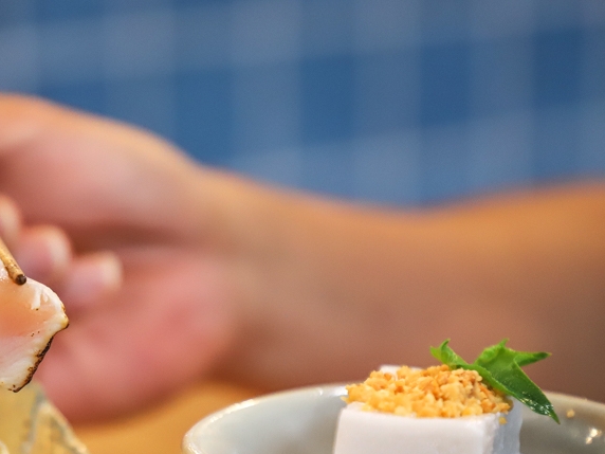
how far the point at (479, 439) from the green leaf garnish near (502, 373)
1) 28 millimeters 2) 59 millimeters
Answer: 1
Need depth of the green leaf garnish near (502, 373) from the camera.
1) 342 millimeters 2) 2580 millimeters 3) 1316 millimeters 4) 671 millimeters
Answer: 1
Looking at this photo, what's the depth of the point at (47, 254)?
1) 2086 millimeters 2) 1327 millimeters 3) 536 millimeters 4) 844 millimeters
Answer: 3
